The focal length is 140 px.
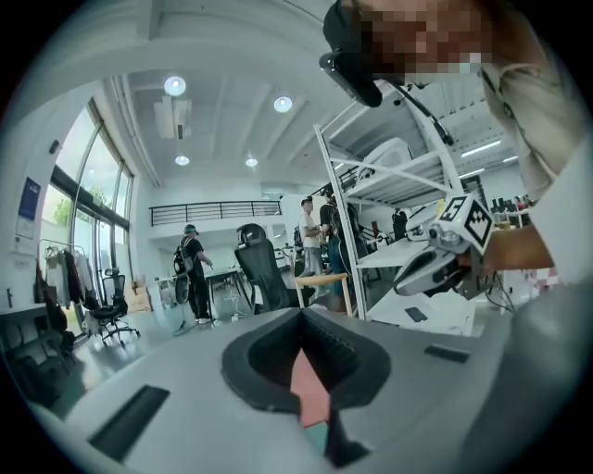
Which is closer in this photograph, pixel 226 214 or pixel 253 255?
pixel 253 255

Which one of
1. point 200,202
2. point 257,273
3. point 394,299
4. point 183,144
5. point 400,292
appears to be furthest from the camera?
point 200,202

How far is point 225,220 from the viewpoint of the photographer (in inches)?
234.75

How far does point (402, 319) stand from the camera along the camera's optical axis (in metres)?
0.632

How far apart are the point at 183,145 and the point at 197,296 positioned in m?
5.389

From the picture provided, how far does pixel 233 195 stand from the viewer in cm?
631.5

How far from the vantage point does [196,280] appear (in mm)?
1984

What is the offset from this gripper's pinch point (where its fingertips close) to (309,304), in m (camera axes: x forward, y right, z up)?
(1.121, 0.107, -0.578)

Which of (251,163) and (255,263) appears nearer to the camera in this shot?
(255,263)

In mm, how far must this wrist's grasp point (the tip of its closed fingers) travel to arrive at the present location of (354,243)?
790

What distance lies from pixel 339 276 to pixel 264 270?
0.626m

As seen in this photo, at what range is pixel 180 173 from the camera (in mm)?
4944

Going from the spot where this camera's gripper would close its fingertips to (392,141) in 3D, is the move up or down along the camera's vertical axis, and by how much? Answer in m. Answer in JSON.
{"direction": "up", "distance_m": 0.603}

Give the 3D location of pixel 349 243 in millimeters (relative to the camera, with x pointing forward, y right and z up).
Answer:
(814, 321, -36)

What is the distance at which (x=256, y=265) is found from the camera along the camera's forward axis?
1.186 meters

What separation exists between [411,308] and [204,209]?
279.67 inches

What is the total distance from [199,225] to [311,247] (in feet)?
17.349

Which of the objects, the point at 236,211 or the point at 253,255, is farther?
the point at 236,211

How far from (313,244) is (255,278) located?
4.980ft

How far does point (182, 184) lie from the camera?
5.012 metres

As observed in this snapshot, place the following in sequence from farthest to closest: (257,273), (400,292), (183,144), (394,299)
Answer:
1. (183,144)
2. (257,273)
3. (394,299)
4. (400,292)

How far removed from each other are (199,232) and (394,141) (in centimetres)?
663.2

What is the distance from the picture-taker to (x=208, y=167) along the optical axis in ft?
18.538

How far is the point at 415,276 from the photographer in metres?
0.175

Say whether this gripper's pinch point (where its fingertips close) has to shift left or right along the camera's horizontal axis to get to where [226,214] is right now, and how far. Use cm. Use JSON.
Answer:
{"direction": "left", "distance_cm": 327.7}

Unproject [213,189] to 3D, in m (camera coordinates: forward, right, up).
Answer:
(5.800, -3.903, 2.249)

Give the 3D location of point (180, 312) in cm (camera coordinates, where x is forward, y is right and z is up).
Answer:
(237.5, -263.2, -171.0)
